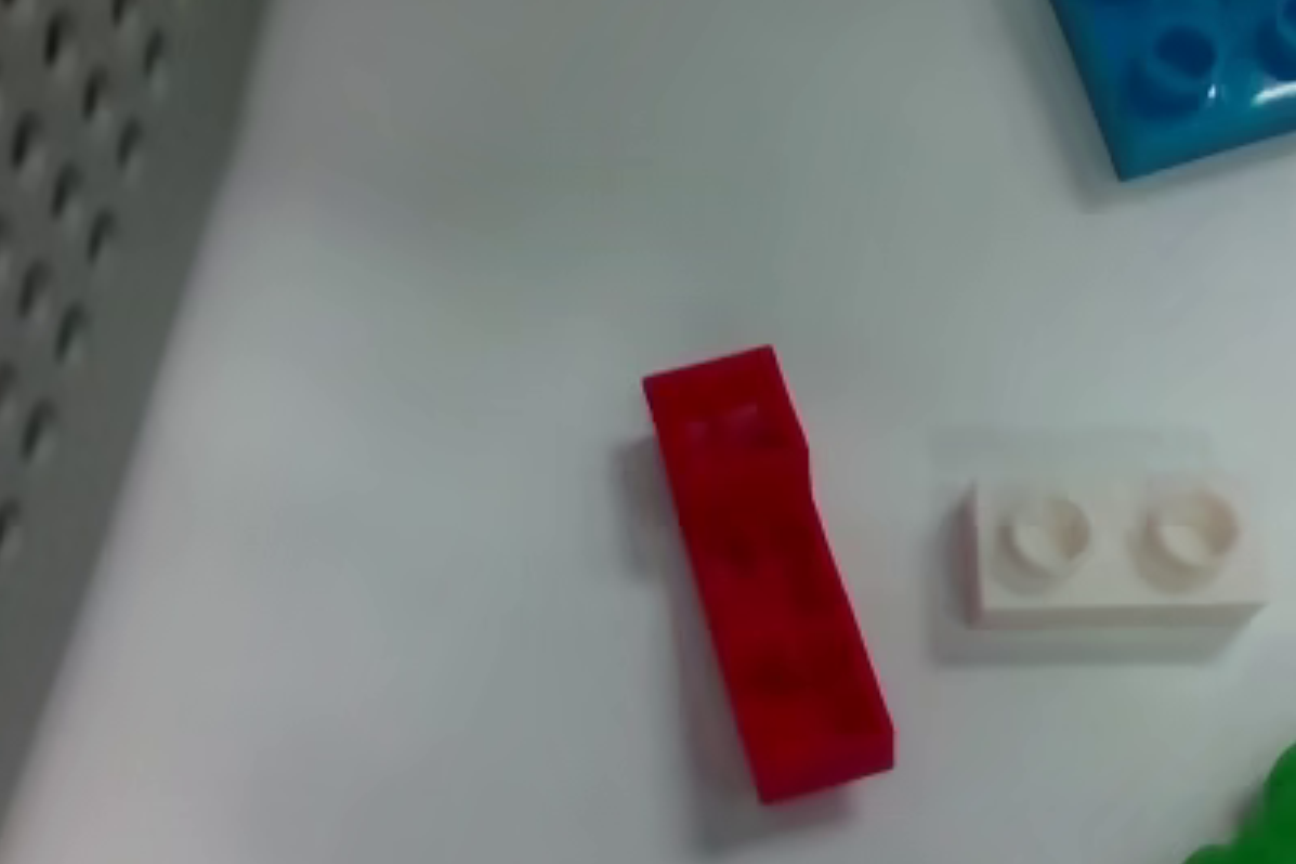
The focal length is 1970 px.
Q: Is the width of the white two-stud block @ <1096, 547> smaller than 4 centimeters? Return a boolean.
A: True
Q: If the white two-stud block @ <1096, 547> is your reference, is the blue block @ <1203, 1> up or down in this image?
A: Up
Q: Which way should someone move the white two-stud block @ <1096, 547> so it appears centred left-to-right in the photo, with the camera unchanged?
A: Left
